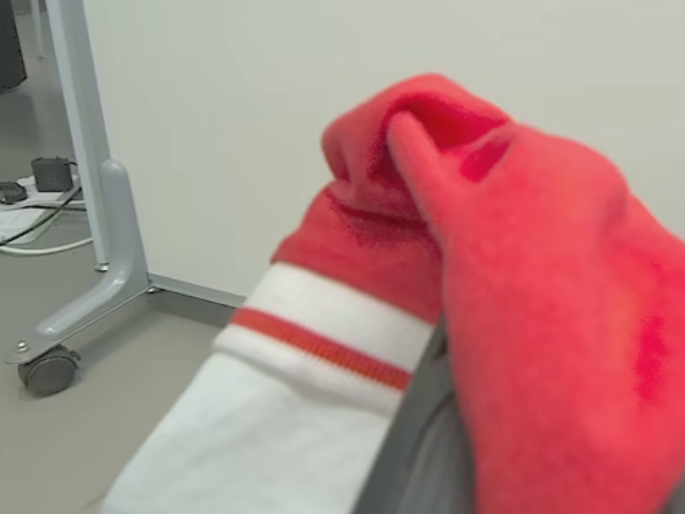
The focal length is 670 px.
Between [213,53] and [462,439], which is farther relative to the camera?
[213,53]

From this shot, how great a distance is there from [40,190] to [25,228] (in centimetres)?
14.1

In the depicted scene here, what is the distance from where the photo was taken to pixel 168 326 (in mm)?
1075

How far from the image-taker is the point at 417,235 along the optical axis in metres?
0.098

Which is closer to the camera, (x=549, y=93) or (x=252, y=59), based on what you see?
(x=549, y=93)

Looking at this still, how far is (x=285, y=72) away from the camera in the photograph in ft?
2.567

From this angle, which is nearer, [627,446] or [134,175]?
[627,446]

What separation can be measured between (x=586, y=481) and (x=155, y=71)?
34.95 inches

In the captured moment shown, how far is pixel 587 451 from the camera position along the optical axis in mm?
62

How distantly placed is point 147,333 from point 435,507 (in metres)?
1.038

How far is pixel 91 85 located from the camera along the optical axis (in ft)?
3.096

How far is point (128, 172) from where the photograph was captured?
987 mm

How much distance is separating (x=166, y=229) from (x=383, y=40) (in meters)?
0.445

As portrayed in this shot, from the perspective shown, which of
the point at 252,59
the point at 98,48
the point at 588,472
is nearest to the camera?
the point at 588,472

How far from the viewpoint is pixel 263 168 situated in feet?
2.827

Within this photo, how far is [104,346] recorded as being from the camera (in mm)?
1041

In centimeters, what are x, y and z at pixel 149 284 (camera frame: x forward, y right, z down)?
(106.4, -26.6, 3.7)

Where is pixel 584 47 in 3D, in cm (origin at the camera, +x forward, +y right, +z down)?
(58.8, 22.1, -19.8)

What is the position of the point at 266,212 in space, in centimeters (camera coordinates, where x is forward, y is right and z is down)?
(89.3, -9.1, -5.7)

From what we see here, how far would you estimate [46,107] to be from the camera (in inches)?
83.43

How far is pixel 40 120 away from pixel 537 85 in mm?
1690

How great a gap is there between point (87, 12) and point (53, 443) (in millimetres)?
507

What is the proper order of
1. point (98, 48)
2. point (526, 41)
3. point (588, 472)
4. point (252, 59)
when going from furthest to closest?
1. point (98, 48)
2. point (252, 59)
3. point (526, 41)
4. point (588, 472)
